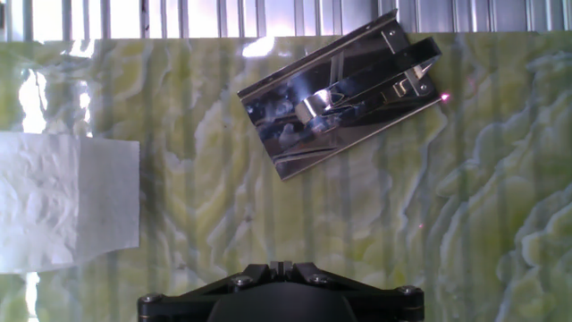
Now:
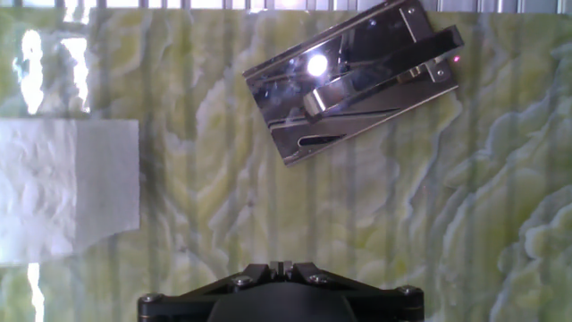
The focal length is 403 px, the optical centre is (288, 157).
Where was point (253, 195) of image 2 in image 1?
[250, 210]
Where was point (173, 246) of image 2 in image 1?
[172, 264]
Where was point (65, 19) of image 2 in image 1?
[72, 51]
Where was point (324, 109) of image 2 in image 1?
[315, 116]
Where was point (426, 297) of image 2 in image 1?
[427, 306]
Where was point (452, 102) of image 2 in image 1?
[437, 115]
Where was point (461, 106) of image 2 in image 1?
[446, 119]
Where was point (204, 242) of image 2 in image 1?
[202, 260]
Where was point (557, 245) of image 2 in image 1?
[553, 252]
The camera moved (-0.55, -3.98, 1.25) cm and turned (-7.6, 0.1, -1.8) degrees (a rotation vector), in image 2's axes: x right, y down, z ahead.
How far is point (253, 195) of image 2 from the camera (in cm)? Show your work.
In image 1: (250, 210)
Lens distortion: small
Corrected for the turn = (250, 210) rotated by (7.6, -0.1, 1.8) degrees = (249, 155)
Disparity in y = 155 - 195 = -40 px
Pixels from centre = 155 - 157 = -2 px
Depth = (focal length · move down - pixels from centre · move ahead) / disparity = (403 · (-3.98) - (-2) · 1.25) / (-40) = (-1603.94 - (-2.5)) / (-40) = -1601.44 / (-40) = 40.0 cm
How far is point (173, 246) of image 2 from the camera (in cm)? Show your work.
In image 1: (172, 264)
Lens distortion: small
Corrected for the turn = (172, 264) rotated by (7.6, -0.1, 1.8) degrees = (172, 205)
Disparity in y = 205 - 246 = -41 px
Pixels from centre = 205 - 157 = 48 px
Depth = (focal length · move down - pixels from centre · move ahead) / disparity = (403 · (-3.98) - 48 · 1.25) / (-41) = (-1603.94 - 60) / (-41) = -1663.94 / (-41) = 40.6 cm
